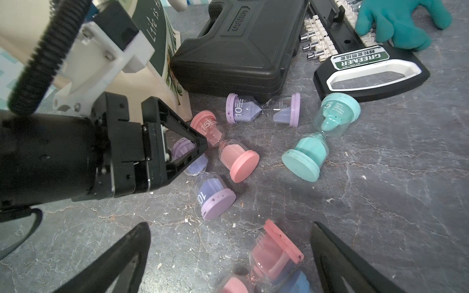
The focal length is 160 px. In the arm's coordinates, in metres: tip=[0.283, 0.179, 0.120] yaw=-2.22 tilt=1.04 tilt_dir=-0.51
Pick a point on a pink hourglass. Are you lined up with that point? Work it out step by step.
Pink hourglass: pixel (273, 251)
Where the gripper would land, going straight down: (254, 243)
Error right in the picture: about 0.020 m
Error up in the picture: about -0.007 m
Picture right, in the arm's axes = (cos(yaw), sin(yaw)) = (cos(-2.22), sin(-2.22)) = (-0.605, -0.797)
Picture up, in the arm's axes = (-sin(yaw), cos(yaw)) = (0.797, -0.605)
Move = error right * picture right + error up * picture up = 0.020 * (-0.605, -0.797) + (-0.007) * (0.797, -0.605) = (-0.018, -0.012) m
Goal = tip + move = (0.283, 0.179) + (-0.018, -0.012) = (0.265, 0.167) m
Length of the move = sqrt((-0.018)^2 + (-0.012)^2) = 0.022 m
Lined up (within 0.02 m)? 0.022 >= 0.02, so no
